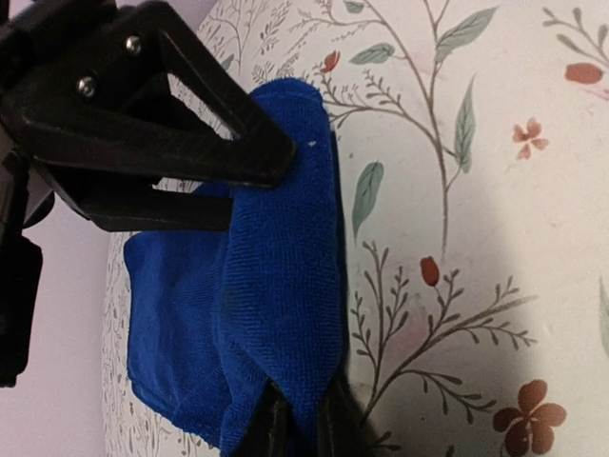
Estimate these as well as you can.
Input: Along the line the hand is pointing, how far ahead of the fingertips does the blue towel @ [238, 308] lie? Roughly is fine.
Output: 7 millimetres.
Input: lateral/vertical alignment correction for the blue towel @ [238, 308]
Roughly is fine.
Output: Left 18 millimetres and up 28 millimetres.
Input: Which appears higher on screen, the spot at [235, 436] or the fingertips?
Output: The fingertips.
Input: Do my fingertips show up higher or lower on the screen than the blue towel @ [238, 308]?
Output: Lower.
